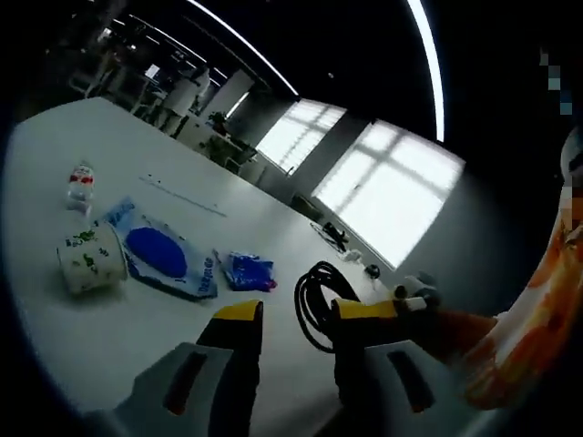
Please give distance of the spot at (x=277, y=115) from the spot at (x=421, y=158). Answer in m.
Answer:
About 3.88 m.
am i right that the spot at (x=262, y=202) is further from camera than the spot at (x=337, y=187)
Answer:
Nope
How far off is the spot at (x=277, y=115) from whoever took this picture (m)?
Answer:
The depth is 4.70 m.
